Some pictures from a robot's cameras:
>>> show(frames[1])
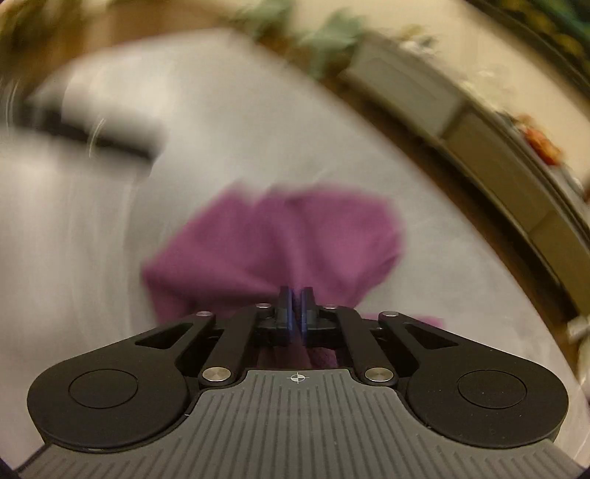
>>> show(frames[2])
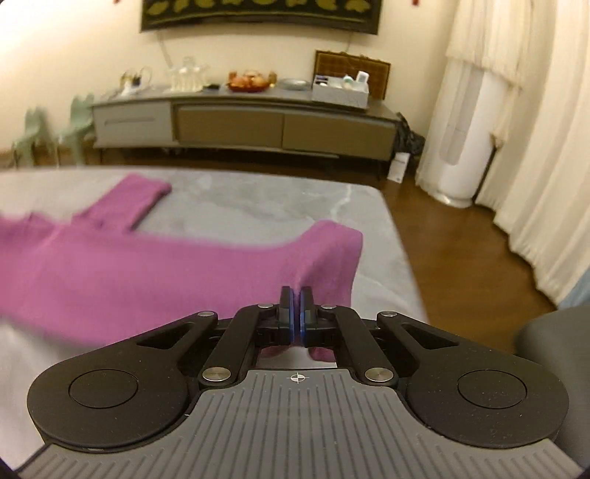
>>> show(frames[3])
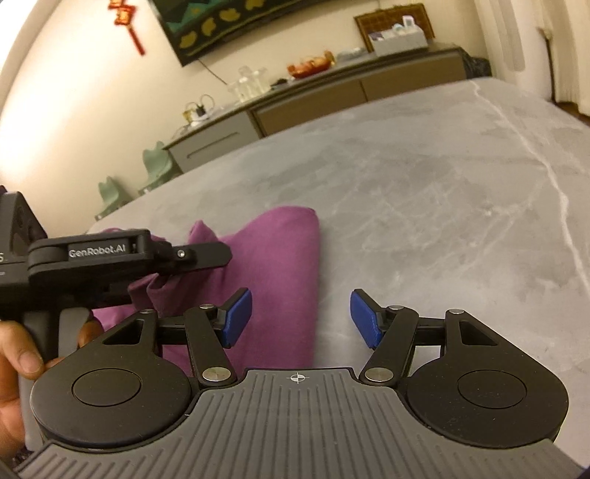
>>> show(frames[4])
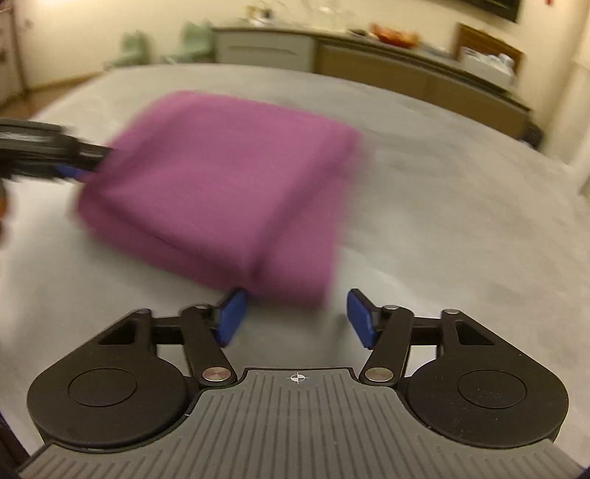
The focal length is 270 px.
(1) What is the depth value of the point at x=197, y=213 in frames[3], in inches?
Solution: roughly 16 inches
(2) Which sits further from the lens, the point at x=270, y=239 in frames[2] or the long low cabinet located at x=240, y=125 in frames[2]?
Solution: the long low cabinet located at x=240, y=125 in frames[2]
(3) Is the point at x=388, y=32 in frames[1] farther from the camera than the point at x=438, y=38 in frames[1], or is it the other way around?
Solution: the point at x=388, y=32 in frames[1]
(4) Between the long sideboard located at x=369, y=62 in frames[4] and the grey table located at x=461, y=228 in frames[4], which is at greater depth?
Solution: the long sideboard
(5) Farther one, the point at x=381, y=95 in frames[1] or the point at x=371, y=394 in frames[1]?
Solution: the point at x=381, y=95 in frames[1]
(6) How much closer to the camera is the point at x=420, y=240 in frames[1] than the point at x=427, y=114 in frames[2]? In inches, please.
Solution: 49 inches
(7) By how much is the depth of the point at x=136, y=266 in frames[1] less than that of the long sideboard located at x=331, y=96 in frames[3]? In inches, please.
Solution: 40 inches
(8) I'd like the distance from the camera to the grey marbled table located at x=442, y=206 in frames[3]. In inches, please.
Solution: roughly 8 inches
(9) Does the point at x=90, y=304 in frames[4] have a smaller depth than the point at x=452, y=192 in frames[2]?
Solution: yep
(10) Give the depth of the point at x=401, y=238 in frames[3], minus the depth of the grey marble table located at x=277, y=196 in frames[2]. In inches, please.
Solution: -9 inches
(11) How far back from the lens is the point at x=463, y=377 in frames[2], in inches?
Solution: roughly 2 inches
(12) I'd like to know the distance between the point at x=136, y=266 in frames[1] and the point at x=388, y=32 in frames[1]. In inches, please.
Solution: roughly 70 inches
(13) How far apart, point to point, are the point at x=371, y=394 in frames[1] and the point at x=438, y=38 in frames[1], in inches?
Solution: roughly 66 inches
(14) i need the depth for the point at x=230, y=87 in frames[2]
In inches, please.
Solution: roughly 49 inches
